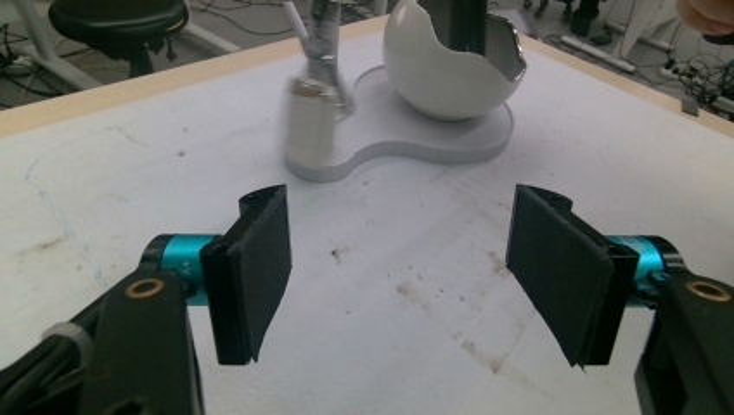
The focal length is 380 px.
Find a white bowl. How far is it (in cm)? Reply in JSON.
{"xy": [454, 83], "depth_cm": 30.8}
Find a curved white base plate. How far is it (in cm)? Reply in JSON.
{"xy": [386, 130], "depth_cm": 34.3}
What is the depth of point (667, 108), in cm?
52.3
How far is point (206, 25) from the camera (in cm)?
188.2
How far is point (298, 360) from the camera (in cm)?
20.3
